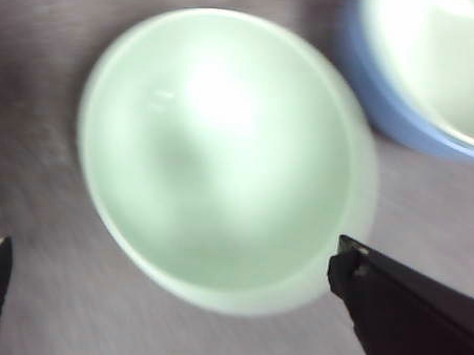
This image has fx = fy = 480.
[request] The lone green bowl located at (225, 158) — left of the gripper or not?
[reply] Nope
[request] The blue bowl located at (377, 105) — left of the gripper or not?
[reply] Nope
[request] Where is the blue bowl located at (377, 105) vertically relative to where my hand is pointing, in the wrist camera image (metres)? Just the number. Positive means down.
[reply] -0.004
[request] What's the z-distance of the lone green bowl located at (225, 158) from the camera (metres)? Just the number.
[reply] 0.267
[request] Project the fingertip-to-blue bowl located at (377, 105) vector onto the approach axis: how long is it (metres)? Just the number.
[reply] 0.150
